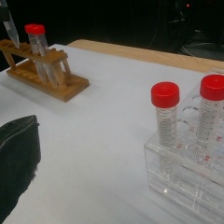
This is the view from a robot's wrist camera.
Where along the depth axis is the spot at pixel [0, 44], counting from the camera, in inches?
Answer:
18.3in.
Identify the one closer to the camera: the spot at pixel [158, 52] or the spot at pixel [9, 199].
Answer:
The spot at pixel [9, 199].
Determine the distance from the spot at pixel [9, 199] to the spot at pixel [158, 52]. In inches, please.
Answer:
20.6in.
